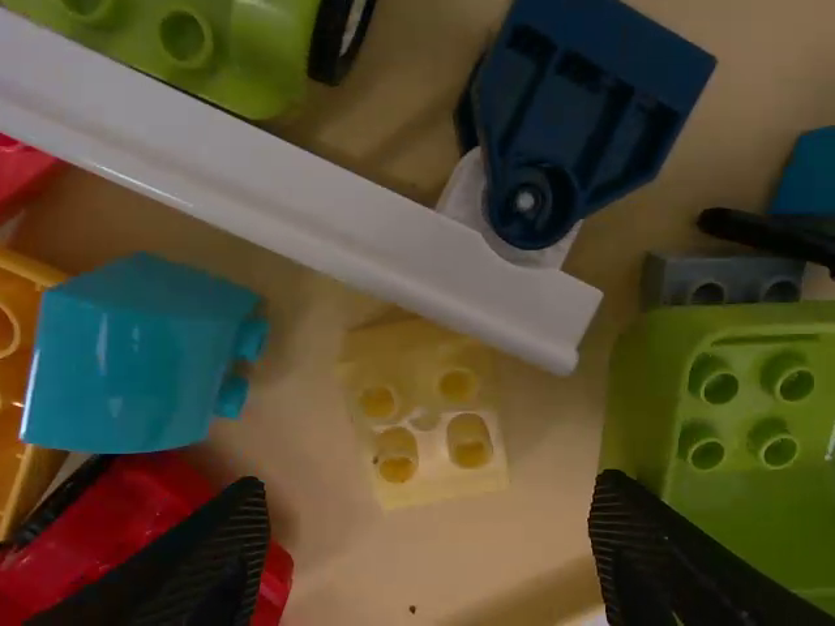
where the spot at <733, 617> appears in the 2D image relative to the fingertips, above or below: below
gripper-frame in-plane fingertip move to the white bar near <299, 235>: left by 2.0 centimetres, then up by 5.0 centimetres
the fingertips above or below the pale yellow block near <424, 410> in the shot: below
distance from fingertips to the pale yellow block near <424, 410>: 2.6 centimetres
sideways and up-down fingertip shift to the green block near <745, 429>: right by 5.5 centimetres, then up by 1.6 centimetres
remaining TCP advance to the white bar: 0.6 centimetres
